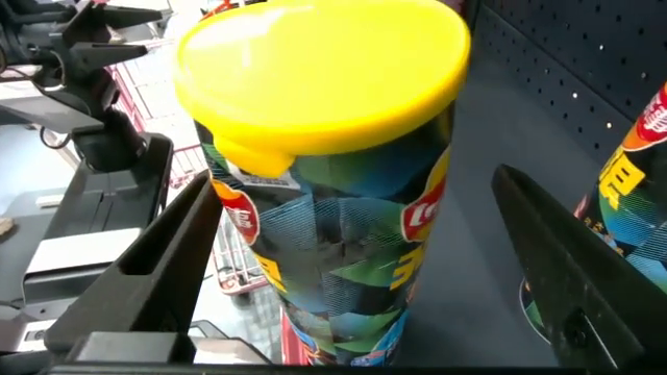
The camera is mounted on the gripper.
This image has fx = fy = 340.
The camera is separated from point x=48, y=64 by 427 mm.
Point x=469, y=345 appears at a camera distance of 222 mm.
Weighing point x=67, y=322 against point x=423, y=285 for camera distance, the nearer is point x=67, y=322.
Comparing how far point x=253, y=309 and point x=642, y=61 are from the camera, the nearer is point x=642, y=61.
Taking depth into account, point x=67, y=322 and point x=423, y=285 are 223 mm apart.
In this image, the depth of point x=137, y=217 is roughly 498 mm.
